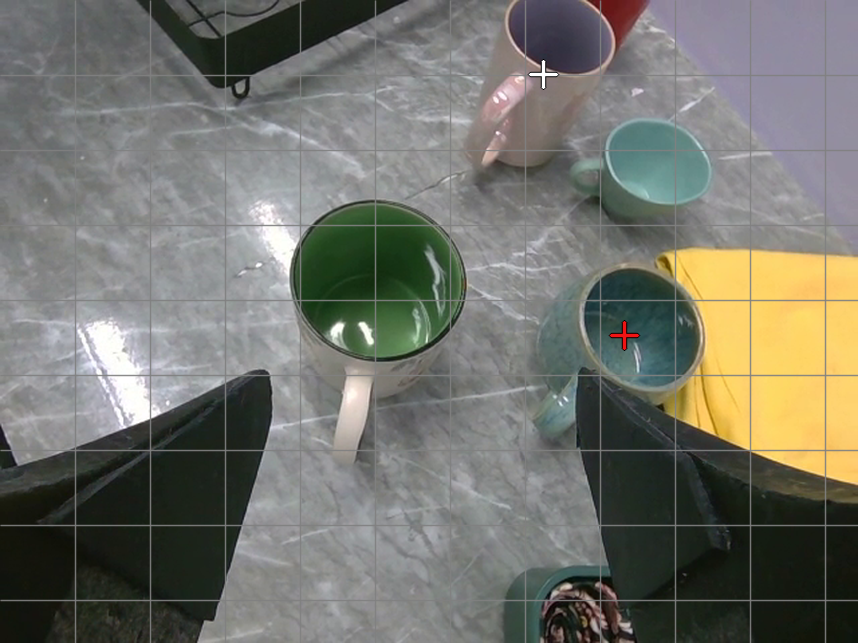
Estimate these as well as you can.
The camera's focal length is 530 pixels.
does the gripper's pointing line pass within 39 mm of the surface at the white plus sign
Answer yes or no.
no

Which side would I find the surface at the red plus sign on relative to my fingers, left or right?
From what I can see, right.

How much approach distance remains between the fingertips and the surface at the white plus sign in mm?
294 mm more.

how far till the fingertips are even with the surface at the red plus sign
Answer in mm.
About 183 mm.

